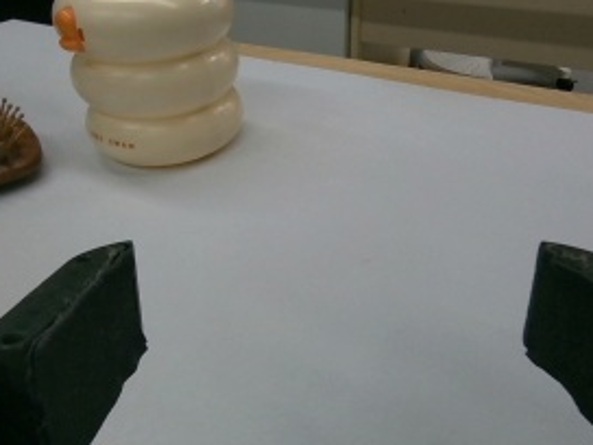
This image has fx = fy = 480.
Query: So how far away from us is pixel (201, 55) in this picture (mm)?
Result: 271 mm.
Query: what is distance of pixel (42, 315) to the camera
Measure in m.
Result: It's roughly 0.068 m from the lens.
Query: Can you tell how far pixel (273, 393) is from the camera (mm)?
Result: Pixel (273, 393) sits about 167 mm away.
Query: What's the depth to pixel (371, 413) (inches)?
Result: Somewhere near 6.3 in.
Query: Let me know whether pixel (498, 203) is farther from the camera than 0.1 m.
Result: yes
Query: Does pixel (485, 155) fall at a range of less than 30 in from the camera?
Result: yes
